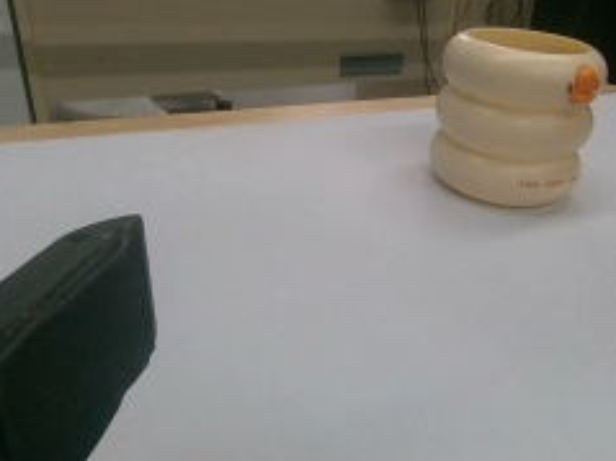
- depth to point column 563, row 145 (cm): 33.0
- closest to lens, point column 490, row 338 or point column 323, row 60: point column 490, row 338
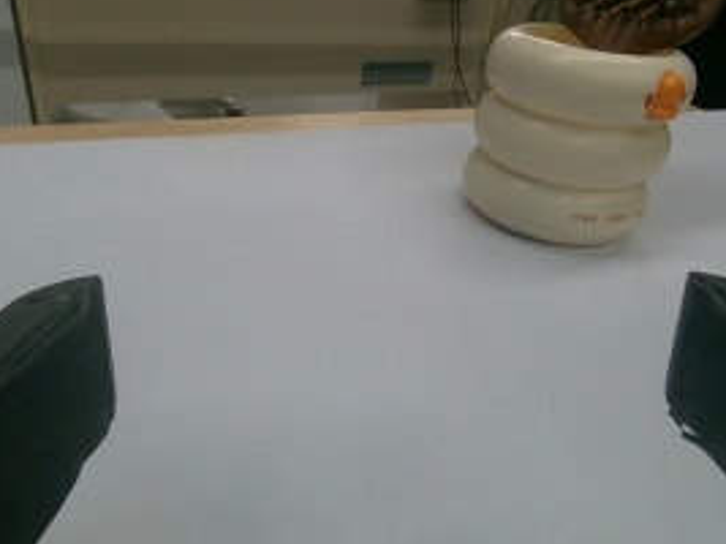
- depth to point column 270, row 199 (cm): 33.4
- closest to lens, point column 308, row 213 or point column 341, row 99: point column 308, row 213
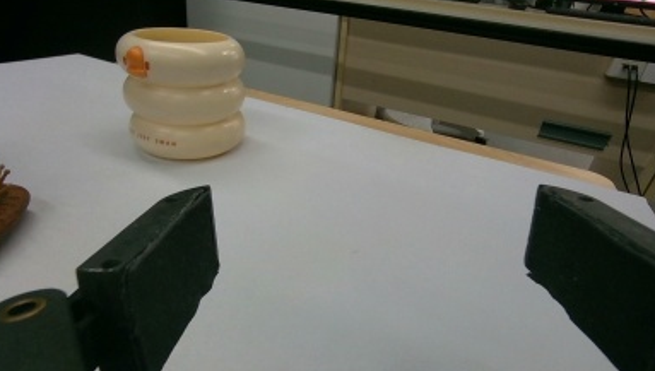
- depth to point column 94, row 110 (cm): 41.7
- closest to lens, point column 125, row 358 or point column 67, row 233: point column 125, row 358
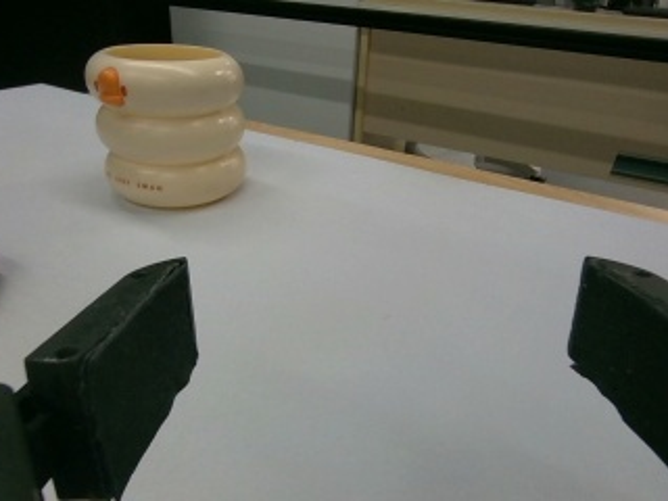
- depth to point column 247, row 312 (cm): 23.3
- closest to lens, point column 332, row 46 or point column 297, row 295: point column 297, row 295
